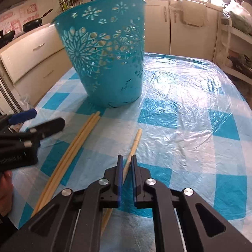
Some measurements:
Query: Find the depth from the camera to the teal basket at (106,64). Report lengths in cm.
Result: ~13 centimetres
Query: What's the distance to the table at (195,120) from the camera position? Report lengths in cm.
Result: ~15 centimetres
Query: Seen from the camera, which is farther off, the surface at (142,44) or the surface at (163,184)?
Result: the surface at (142,44)
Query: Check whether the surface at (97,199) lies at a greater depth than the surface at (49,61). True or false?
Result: false
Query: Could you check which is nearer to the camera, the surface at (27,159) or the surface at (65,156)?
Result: the surface at (27,159)
